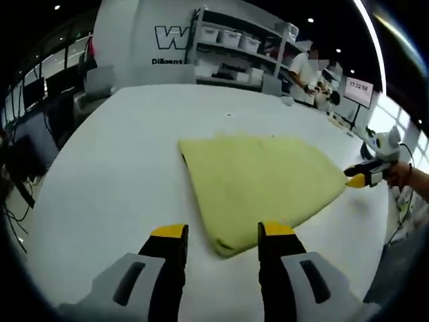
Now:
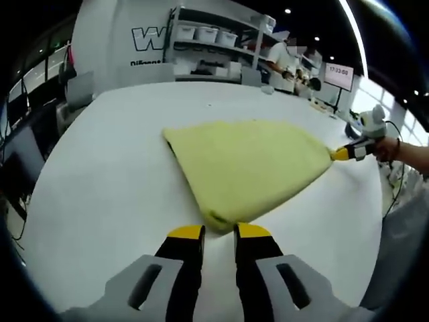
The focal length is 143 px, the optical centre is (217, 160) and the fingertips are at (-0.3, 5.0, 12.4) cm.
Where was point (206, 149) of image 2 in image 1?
[221, 167]
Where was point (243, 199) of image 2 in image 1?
[252, 226]
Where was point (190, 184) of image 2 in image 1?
[200, 206]
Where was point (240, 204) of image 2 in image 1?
[248, 230]
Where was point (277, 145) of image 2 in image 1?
[293, 167]
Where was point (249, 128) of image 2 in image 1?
[266, 146]
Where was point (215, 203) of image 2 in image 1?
[222, 227]
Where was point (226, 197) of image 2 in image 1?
[234, 222]
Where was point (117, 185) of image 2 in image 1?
[127, 193]
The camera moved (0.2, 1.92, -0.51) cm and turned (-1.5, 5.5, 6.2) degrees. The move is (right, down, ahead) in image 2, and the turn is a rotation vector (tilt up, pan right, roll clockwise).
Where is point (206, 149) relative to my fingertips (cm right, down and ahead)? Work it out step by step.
Match in image 1: (221, 167)
Lens distortion: too large to triangulate
Depth by eye ≈ 21.6 cm
Right of the camera = (x - centre x) * depth / focal length = (206 - 217) * 21.6 / 143 = -1.7 cm
Down from the camera = (y - centre y) * depth / focal length = (149 - 160) * 21.6 / 143 = -1.7 cm
Offset = (right, down, depth) - fingertips = (-1.7, -1.7, 21.6) - (-0.3, 5.0, 12.4) = (-1.4, -6.7, 9.2) cm
Between the fingers? no
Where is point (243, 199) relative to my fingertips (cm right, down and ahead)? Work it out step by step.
Match in image 1: (252, 226)
Lens distortion: too large to triangulate
Depth by eye ≈ 15.0 cm
Right of the camera = (x - centre x) * depth / focal length = (243 - 217) * 15.0 / 143 = 2.7 cm
Down from the camera = (y - centre y) * depth / focal length = (199 - 160) * 15.0 / 143 = 4.1 cm
Offset = (right, down, depth) - fingertips = (2.7, 4.1, 15.0) - (-0.3, 5.0, 12.4) = (3.0, -0.9, 2.6) cm
Between the fingers? no
